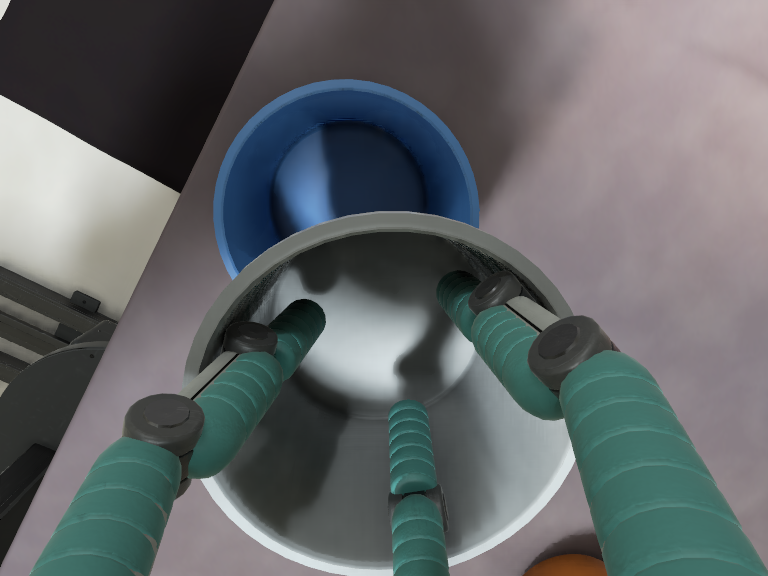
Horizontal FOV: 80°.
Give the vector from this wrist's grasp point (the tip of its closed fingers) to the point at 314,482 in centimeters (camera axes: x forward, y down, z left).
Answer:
(0.3, 4.7, 2.8)

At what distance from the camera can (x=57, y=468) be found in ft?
1.185

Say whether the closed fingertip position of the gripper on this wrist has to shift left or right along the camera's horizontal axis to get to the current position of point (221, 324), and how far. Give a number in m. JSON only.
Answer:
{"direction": "left", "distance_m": 0.045}

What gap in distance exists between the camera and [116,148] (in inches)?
20.75

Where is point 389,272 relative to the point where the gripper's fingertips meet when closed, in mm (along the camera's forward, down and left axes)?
(30, -31, 0)

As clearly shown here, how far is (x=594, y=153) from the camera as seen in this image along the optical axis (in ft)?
1.068

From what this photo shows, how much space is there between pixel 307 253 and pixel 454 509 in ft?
0.365

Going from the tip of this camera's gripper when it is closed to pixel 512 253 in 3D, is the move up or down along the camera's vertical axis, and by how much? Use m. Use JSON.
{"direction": "up", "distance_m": 0.033}

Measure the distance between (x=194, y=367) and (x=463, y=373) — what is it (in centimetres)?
12.4

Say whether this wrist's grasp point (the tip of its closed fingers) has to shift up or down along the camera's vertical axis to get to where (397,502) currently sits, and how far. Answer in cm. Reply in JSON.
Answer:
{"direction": "down", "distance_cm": 4.5}

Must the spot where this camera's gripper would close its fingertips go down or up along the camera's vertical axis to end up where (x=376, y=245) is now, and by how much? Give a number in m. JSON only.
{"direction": "up", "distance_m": 0.042}

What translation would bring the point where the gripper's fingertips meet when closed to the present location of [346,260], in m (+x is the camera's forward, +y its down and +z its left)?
(0.027, -0.036, 0.018)

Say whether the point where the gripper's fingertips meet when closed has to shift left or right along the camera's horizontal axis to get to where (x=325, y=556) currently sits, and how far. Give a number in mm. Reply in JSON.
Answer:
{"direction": "left", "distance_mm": 21}

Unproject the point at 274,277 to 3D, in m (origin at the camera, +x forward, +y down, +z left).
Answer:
(0.167, -0.004, 0.040)

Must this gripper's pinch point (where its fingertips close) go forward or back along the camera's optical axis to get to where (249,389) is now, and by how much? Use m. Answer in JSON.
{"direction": "back", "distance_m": 0.054}

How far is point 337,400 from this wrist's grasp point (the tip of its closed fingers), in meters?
0.058

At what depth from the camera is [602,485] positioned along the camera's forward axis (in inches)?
2.38

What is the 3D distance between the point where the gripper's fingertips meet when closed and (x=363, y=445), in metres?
0.054

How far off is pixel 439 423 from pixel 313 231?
11.9 centimetres

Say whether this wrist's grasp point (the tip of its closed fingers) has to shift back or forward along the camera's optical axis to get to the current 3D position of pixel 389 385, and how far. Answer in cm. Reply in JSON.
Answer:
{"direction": "forward", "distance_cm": 4.5}
